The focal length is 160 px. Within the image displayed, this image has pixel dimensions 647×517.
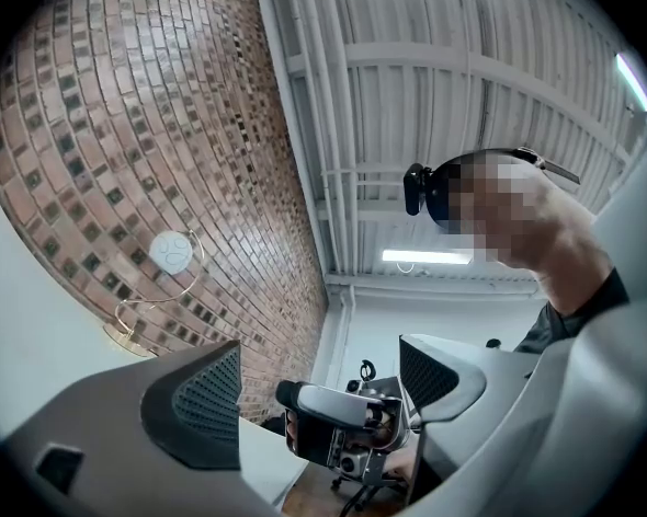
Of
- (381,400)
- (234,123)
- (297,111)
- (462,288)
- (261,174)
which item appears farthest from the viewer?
(462,288)

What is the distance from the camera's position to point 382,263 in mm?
2993

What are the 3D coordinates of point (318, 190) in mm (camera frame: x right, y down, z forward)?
(-70, -971, 2242)

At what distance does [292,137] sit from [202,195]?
1.07m

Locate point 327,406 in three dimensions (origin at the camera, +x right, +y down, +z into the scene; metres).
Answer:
(0.004, 0.135, 0.122)

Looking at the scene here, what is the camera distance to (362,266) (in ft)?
10.44

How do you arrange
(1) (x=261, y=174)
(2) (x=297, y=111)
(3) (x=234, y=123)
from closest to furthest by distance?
1. (3) (x=234, y=123)
2. (1) (x=261, y=174)
3. (2) (x=297, y=111)

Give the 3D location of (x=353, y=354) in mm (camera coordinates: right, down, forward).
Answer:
(494, 1577, 2493)

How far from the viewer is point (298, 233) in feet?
5.38

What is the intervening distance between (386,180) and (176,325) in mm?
2309

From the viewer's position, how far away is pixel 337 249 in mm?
2366

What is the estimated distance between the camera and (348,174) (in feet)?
5.31

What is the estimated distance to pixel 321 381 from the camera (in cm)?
236.9

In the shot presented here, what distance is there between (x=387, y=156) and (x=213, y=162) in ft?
5.97

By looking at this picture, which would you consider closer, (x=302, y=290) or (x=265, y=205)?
(x=265, y=205)

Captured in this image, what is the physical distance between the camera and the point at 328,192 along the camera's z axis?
1725 mm

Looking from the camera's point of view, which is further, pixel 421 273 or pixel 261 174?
pixel 421 273

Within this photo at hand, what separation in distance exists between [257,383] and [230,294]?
0.80 metres

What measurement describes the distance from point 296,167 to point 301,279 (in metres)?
1.17

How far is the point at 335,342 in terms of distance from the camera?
9.211ft

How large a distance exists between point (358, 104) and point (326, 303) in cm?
309.0

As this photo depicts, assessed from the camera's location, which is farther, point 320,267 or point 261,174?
point 320,267

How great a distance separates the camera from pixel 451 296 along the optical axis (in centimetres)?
256.0
